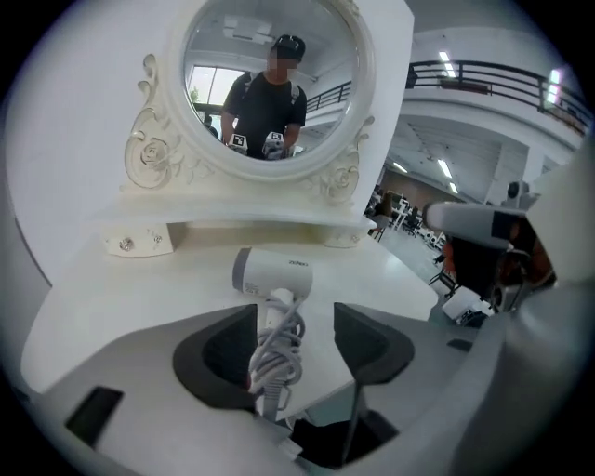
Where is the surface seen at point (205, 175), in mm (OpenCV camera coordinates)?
(-214, -144, 277)

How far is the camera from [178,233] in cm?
25.4

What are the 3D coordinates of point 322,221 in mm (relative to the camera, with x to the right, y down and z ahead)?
(58, -37, 334)

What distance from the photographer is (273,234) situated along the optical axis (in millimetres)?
397

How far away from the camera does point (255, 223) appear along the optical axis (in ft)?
1.289

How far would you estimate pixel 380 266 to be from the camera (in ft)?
1.268

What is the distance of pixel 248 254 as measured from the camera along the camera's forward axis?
0.196 meters

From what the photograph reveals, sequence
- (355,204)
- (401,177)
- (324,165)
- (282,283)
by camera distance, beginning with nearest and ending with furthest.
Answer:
(282,283) → (324,165) → (355,204) → (401,177)

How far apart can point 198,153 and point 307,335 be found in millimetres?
405

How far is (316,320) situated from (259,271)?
12.1 cm

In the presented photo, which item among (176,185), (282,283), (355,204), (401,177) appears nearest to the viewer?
(282,283)

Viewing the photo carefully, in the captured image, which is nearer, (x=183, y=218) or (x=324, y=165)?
(x=183, y=218)

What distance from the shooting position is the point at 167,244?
220mm

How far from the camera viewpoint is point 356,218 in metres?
0.423

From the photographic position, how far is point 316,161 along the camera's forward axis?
0.363 m

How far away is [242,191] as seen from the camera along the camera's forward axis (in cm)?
33.4

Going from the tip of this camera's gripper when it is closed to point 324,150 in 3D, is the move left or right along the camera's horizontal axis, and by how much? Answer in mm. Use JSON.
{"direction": "right", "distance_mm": 67}

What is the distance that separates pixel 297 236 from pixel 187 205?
29.6cm

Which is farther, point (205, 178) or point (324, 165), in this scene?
point (324, 165)

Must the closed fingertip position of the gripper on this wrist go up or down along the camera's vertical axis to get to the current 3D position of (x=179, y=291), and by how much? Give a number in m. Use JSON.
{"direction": "down", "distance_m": 0.035}

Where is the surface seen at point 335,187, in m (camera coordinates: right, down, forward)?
(0.119, -0.160, 0.431)

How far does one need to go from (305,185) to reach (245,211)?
0.663 ft

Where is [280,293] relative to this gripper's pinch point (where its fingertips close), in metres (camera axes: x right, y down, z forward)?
(-0.033, 0.024, 0.074)

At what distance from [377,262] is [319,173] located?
12.89 inches

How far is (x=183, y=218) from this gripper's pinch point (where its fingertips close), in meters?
0.248

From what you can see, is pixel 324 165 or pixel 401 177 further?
pixel 401 177

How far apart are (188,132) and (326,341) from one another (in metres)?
0.464
